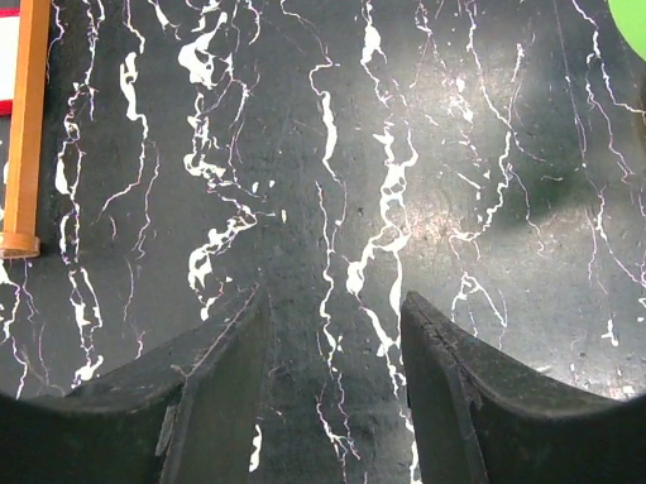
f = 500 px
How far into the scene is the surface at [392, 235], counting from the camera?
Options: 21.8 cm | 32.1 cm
32.1 cm

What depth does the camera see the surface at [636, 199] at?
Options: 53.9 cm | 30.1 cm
30.1 cm

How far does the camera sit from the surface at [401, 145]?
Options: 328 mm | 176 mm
328 mm

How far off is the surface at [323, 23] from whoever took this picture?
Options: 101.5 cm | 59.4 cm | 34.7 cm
34.7 cm

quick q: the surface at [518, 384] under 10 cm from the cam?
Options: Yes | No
Yes

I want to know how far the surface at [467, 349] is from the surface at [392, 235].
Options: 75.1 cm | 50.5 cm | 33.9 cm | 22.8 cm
22.8 cm

